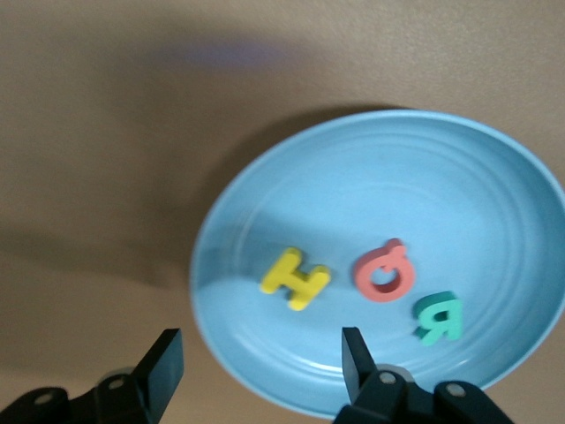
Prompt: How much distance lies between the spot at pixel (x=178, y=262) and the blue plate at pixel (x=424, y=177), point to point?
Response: Around 14.3 cm.

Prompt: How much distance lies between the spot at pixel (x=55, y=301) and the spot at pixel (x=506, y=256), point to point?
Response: Around 26.9 cm.

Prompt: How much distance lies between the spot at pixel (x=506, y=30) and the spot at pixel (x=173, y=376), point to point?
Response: Around 20.4 cm.

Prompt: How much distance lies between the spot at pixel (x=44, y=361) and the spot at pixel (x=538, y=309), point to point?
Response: Around 31.3 cm.

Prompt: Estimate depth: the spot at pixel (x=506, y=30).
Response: I'd say 14.7 cm.

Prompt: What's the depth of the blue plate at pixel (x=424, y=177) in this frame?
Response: Close to 17.1 cm.

